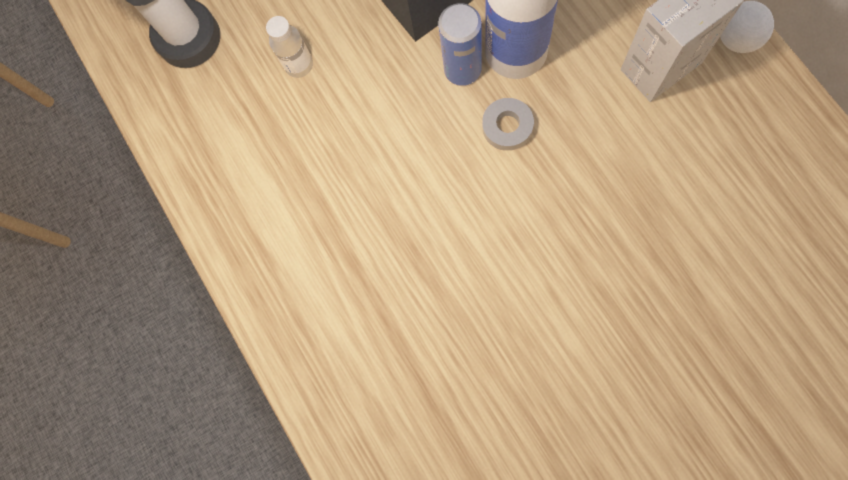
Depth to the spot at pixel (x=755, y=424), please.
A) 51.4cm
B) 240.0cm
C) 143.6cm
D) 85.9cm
D)
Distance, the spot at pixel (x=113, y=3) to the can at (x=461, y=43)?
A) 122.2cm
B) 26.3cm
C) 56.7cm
C)
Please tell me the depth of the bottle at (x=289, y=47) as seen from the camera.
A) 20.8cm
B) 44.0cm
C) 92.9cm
C)
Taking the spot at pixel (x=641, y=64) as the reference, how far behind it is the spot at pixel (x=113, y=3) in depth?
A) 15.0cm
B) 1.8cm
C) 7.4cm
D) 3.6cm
A)
